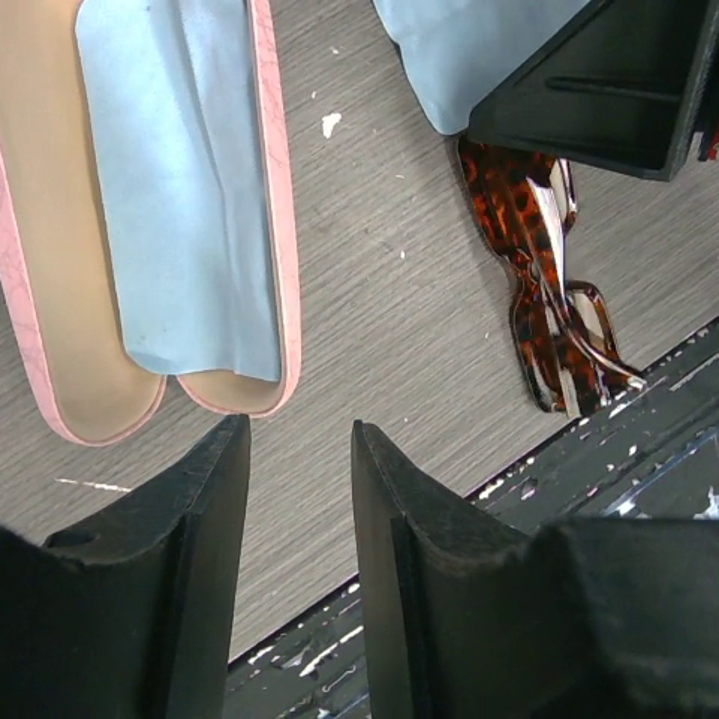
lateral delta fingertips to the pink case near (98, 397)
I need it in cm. 7.0 cm left to line up with the pink case near (98, 397).
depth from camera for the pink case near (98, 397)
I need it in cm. Somewhere near 20.3 cm.
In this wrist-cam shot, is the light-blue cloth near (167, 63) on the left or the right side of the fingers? Going by the photo, left.
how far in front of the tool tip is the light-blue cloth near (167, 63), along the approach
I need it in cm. 11.5 cm.
